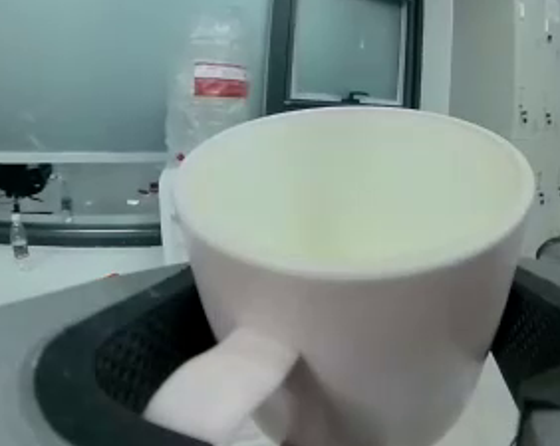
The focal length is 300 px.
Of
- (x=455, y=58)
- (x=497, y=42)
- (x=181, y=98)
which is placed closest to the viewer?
(x=181, y=98)

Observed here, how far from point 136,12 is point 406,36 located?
153.6 cm

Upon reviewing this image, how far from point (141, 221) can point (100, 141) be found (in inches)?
17.74

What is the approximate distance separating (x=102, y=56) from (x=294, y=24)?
93.2cm

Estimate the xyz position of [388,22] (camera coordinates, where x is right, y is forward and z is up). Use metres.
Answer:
(0.629, 1.446, 1.193)

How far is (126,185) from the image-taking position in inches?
58.42

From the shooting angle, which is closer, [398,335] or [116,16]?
[398,335]

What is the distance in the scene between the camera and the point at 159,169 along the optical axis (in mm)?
1500

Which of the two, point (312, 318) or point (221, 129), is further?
point (221, 129)

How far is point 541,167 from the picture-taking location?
1.21 m

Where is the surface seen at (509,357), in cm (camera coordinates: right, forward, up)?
(7.7, 9.2, -5.5)

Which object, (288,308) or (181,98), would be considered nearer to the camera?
(288,308)

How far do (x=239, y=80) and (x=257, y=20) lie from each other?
71.4 cm

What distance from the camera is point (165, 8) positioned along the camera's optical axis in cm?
115.0

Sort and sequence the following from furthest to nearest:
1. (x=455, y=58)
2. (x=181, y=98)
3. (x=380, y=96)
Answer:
(x=380, y=96) → (x=455, y=58) → (x=181, y=98)

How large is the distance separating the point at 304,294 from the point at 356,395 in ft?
0.14

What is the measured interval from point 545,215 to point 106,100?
7.744 feet

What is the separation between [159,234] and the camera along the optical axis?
154.9 cm

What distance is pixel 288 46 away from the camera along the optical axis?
4.225 feet

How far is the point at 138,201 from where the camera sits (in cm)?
153.8

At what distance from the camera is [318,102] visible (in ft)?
4.83

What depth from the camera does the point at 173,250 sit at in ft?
3.05

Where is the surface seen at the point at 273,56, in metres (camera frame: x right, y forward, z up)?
(-0.061, 1.291, 0.780)
